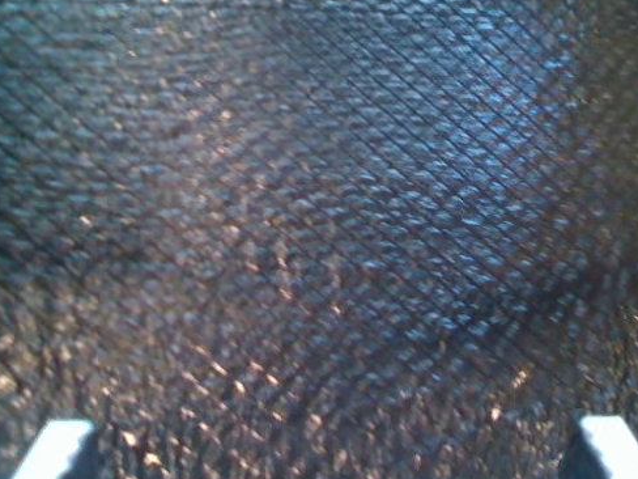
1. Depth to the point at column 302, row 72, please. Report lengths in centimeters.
35.8
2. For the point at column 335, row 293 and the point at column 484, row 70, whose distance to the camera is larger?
point at column 484, row 70
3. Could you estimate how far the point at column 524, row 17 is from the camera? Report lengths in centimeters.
38.9
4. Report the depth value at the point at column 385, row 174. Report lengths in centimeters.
34.4
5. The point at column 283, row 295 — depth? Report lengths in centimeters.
31.6
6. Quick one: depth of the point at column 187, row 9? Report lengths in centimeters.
36.1
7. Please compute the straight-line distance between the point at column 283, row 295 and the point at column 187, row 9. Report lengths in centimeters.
14.1
